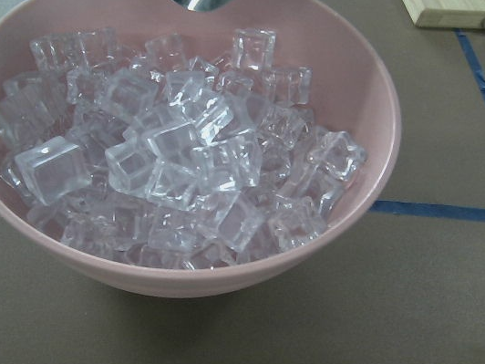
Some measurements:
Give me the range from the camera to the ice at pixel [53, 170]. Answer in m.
0.185 m
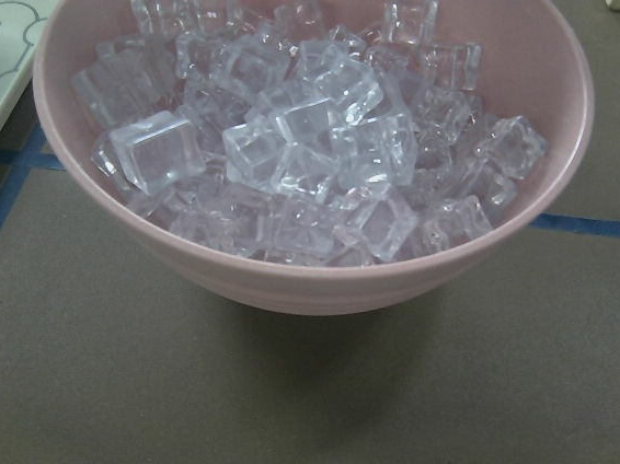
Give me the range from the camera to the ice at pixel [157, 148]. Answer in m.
0.177 m
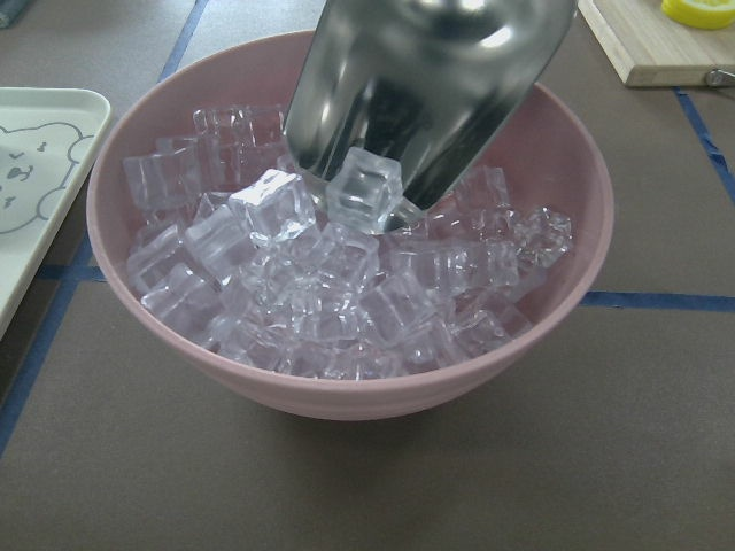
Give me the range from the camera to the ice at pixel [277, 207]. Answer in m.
0.217 m
